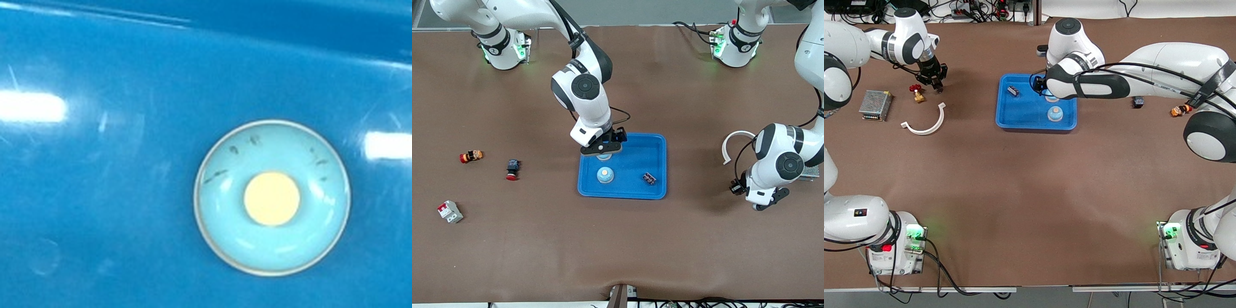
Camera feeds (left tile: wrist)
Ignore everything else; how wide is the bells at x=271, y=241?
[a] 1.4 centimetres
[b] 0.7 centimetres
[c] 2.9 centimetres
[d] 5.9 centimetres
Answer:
d
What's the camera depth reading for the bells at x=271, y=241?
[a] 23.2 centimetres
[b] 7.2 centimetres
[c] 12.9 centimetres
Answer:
a
